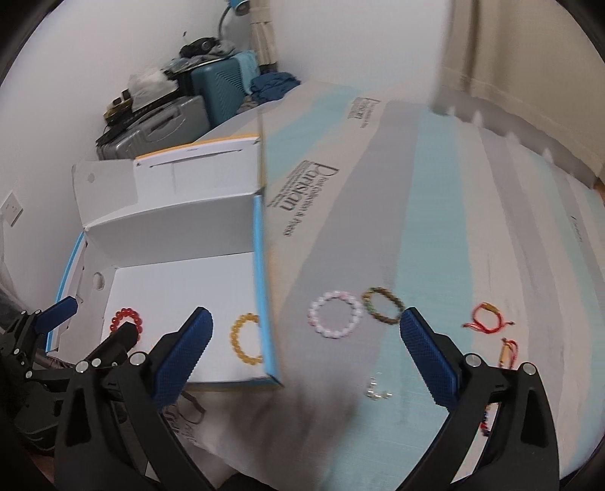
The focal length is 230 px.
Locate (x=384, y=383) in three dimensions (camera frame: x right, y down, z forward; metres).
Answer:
(0.099, 0.178, 0.252)

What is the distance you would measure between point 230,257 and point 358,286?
0.701ft

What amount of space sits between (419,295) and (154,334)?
0.42 metres

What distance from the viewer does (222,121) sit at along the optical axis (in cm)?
87.2

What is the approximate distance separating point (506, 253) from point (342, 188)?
414 mm

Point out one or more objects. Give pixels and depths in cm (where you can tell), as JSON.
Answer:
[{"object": "red bracelet", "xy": [127, 319]}, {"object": "box", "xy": [170, 234], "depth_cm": 32.4}, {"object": "dark green bead bracelet", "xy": [382, 305]}, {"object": "yellow bracelet", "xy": [246, 338]}, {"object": "striped bed cover", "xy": [435, 227], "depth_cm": 42.7}, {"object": "pink bead bracelet", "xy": [335, 314]}]

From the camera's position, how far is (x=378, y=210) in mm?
457

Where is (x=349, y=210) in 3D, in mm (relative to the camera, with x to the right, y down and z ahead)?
(83, -71, 456)

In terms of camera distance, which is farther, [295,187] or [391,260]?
[295,187]

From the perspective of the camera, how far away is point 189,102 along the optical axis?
686mm

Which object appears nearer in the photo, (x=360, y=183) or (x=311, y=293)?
(x=311, y=293)

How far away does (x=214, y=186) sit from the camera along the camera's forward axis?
501 millimetres

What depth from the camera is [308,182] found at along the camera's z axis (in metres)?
0.52

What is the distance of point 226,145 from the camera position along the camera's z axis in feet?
1.55

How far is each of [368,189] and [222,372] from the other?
45.4 cm

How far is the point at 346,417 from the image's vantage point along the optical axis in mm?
229

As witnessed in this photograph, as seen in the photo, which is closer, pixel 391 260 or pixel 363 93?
pixel 391 260

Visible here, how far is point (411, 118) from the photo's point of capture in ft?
2.55
